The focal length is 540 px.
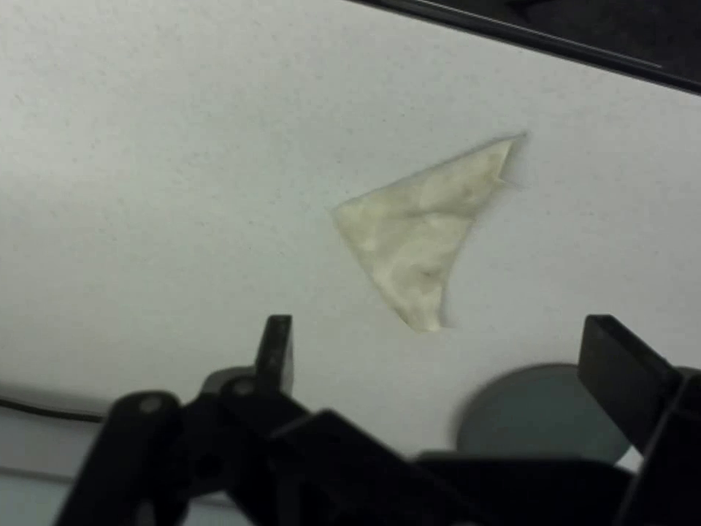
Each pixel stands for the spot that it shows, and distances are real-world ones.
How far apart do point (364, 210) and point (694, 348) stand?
497 millimetres

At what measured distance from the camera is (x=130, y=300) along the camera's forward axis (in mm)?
677

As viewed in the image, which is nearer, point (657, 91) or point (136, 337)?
point (657, 91)

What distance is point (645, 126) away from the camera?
56.5 cm

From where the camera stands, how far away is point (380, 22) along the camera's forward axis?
0.512 metres

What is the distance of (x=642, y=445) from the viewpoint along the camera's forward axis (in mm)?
134

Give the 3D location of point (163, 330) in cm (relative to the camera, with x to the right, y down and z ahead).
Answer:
(-24.9, 9.0, 70.3)

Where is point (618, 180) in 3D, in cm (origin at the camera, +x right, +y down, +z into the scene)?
(29.2, -9.0, 59.7)

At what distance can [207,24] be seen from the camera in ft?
1.671

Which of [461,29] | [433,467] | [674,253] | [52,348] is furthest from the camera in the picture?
[52,348]

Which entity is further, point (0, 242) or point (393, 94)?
point (0, 242)

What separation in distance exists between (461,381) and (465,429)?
0.087 metres

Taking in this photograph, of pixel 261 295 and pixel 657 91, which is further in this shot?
pixel 261 295

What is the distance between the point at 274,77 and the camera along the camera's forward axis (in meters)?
0.537

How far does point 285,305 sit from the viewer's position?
68.6 centimetres

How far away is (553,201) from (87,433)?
2.258ft

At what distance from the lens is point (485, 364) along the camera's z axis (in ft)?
2.432

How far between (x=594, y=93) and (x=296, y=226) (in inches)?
13.46

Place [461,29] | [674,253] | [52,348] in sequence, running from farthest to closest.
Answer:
[52,348] → [674,253] → [461,29]

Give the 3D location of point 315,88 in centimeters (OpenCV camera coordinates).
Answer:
(-3.6, -17.7, 54.3)

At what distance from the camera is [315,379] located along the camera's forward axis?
754mm

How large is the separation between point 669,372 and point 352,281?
0.543 metres

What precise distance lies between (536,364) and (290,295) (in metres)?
0.350
